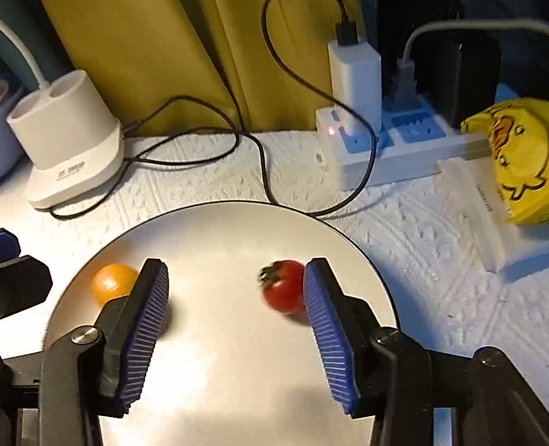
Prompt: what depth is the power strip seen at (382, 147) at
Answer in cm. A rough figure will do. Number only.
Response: 23

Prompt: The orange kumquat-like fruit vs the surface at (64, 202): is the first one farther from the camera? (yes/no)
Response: no

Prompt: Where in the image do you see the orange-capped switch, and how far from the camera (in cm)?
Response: not in this picture

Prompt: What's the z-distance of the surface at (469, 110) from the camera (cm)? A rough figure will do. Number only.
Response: 21

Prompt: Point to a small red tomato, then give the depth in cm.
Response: (283, 293), 17 centimeters

